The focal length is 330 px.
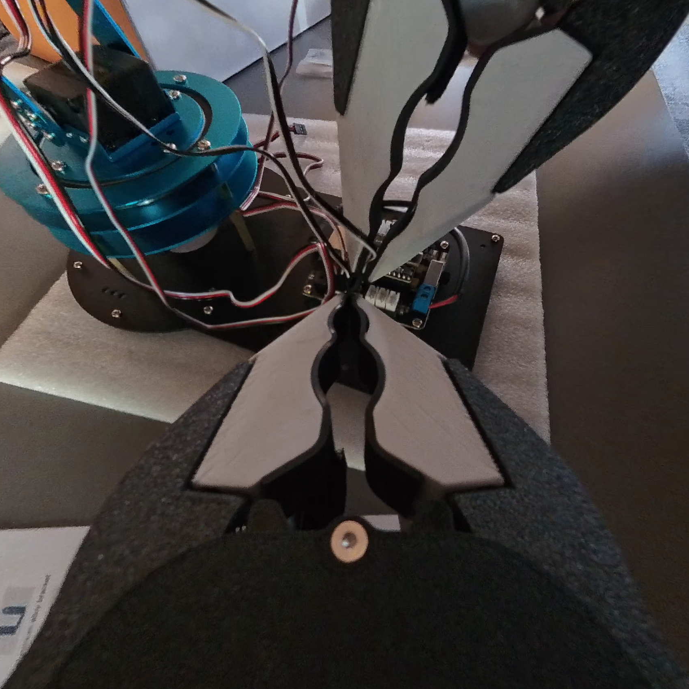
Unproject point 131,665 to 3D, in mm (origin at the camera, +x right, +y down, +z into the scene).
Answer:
(-26, 39, 43)

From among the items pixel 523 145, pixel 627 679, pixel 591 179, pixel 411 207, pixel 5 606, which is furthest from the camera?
pixel 591 179

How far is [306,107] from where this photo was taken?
31.0 cm

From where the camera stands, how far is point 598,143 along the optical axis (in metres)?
0.257

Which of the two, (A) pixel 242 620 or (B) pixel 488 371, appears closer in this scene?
(A) pixel 242 620

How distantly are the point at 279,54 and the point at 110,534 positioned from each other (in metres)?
0.480

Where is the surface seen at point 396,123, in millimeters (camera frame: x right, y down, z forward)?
(17, -74, 105)

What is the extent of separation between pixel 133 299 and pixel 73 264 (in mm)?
58

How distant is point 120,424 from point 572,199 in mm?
330

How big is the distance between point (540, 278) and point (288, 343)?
17.8cm

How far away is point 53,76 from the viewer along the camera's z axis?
5.61 inches

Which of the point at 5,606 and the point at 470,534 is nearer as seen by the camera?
the point at 470,534

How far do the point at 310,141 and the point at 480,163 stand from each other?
0.735 feet

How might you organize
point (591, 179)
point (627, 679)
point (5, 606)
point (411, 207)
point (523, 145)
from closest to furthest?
point (627, 679), point (523, 145), point (411, 207), point (5, 606), point (591, 179)

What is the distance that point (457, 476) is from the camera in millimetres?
66

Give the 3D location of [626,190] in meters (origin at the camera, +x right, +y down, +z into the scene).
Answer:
(0.210, -0.114, 0.232)

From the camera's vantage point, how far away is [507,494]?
6.3 cm

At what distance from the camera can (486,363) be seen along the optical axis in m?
0.179

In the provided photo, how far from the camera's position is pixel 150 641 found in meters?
0.044

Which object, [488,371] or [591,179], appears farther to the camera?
[591,179]

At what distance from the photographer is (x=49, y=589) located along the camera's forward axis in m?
0.154

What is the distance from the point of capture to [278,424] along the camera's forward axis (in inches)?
3.03

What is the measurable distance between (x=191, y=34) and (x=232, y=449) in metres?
0.402
